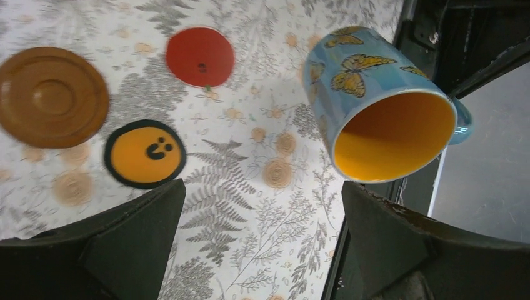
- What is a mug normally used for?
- It is normally used for drinking hot drinks such as tea or coffee.
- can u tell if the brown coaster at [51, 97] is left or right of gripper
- Left.
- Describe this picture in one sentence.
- A mug with a butterfly pattern and an orange inside is tipped over above a floral-patterned surface, with three round, flat objects nearby and dark gripper fingers at the bottom edge.
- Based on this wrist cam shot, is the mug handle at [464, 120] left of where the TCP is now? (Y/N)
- N.
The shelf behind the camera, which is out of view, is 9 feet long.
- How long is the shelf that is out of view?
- The shelf is 9 feet long.
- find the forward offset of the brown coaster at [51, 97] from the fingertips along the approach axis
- 0.149 m.
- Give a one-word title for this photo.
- Tableware
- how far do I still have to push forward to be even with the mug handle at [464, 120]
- 0.075 m.
